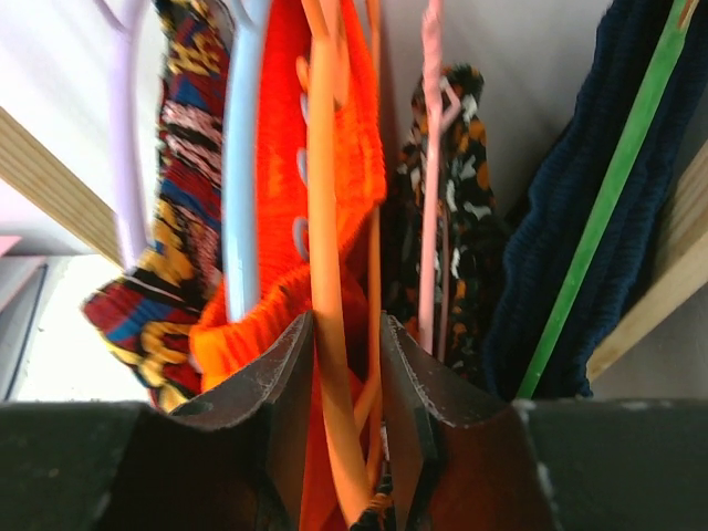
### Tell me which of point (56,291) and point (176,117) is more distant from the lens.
I think point (56,291).

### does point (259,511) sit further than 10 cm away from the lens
no

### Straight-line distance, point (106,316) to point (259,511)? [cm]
roughly 11.2 cm

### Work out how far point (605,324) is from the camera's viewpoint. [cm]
Looks like 16.7 cm.

